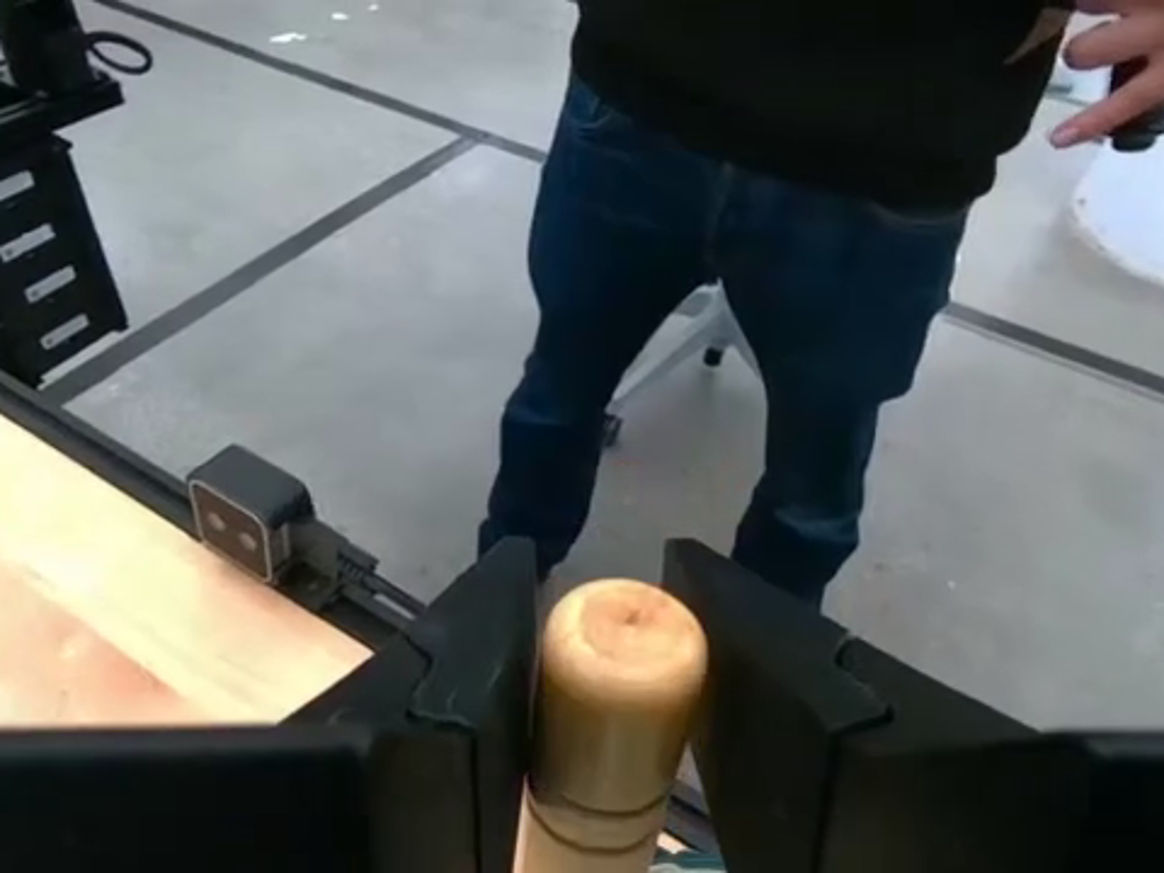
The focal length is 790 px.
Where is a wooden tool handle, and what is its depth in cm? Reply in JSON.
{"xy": [626, 653], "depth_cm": 7.9}
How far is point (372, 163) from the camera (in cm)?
233.0
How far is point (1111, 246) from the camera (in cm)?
222.6
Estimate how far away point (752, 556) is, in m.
1.009
